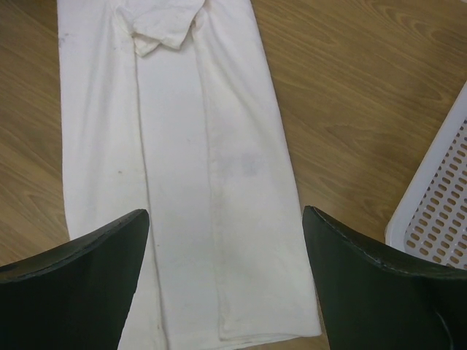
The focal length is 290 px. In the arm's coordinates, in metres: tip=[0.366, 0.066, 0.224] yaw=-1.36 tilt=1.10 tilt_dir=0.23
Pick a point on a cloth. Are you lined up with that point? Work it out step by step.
Cloth: at (172, 131)
Going straight down, the gripper lands at: (239, 230)
Gap right in the image ≈ -0.082 m
Gap up in the image ≈ 0.121 m
Image right, in the arm's axes = (cos(yaw), sin(yaw)) = (cos(-1.36), sin(-1.36)) = (0.209, -0.978)
Image up, in the arm's axes = (-sin(yaw), cos(yaw)) = (0.978, 0.209)
Move = gap right * image right + gap up * image up = -0.082 * (0.209, -0.978) + 0.121 * (0.978, 0.209) = (0.101, 0.105) m
Target = tip + move = (0.366, 0.066) + (0.101, 0.105) = (0.467, 0.171) m
Length of the move = sqrt(0.101^2 + 0.105^2) = 0.146 m
Lined up (within 0.02 m)? 0.146 >= 0.02, so no
